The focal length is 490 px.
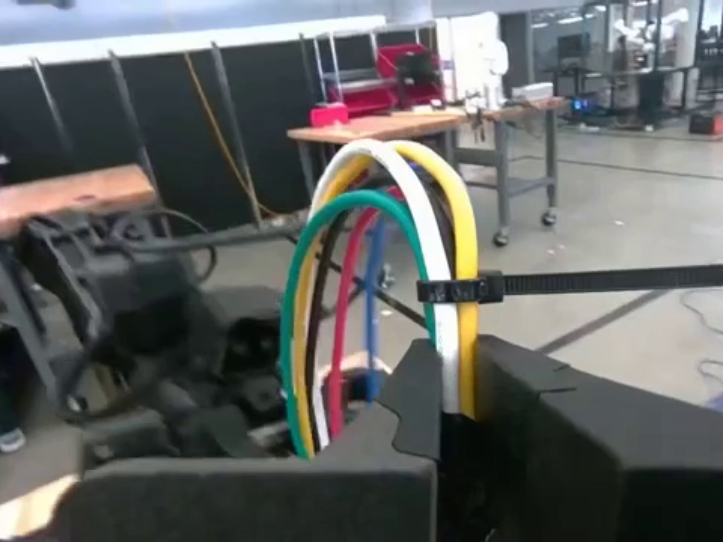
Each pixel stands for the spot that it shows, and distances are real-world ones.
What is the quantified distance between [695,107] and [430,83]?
3.40 metres

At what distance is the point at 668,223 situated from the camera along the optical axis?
3.45 m

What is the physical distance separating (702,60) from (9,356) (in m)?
7.11

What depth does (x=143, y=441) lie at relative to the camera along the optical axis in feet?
0.84

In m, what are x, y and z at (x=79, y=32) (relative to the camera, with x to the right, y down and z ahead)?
(-2.473, -2.100, 4.451)

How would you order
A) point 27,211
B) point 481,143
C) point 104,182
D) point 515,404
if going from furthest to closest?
point 481,143 → point 104,182 → point 27,211 → point 515,404

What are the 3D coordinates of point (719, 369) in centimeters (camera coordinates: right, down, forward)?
(153.2, 42.3, 195.4)

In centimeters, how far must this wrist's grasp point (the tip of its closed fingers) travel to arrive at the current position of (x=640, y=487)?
7.3

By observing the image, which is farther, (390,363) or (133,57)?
(133,57)

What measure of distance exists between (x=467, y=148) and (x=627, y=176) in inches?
83.89

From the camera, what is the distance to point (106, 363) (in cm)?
34.0

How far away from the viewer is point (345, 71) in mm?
4988

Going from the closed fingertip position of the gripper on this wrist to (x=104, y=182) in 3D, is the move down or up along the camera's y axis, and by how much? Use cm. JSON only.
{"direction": "up", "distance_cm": 48.3}

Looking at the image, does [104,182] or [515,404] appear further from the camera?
[104,182]

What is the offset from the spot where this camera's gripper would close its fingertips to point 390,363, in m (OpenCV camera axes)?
(0.135, 0.451, 2.361)

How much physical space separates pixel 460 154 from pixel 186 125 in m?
2.45

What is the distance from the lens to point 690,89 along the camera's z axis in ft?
17.84

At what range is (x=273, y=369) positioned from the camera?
314mm

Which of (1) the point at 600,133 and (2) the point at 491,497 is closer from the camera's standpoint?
(2) the point at 491,497

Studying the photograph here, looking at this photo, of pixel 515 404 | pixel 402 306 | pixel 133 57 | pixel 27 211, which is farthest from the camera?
pixel 133 57

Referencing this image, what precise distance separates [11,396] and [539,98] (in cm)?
377.9

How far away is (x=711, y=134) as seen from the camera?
5447mm

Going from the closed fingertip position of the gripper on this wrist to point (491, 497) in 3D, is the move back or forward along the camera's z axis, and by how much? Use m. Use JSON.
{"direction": "back", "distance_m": 0.035}

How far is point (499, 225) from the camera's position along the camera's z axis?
370.5 centimetres

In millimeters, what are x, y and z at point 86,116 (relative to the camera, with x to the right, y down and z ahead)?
(-2175, -1228, 4019)

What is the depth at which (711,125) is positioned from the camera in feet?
17.58

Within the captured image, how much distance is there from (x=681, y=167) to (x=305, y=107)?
3.79 meters
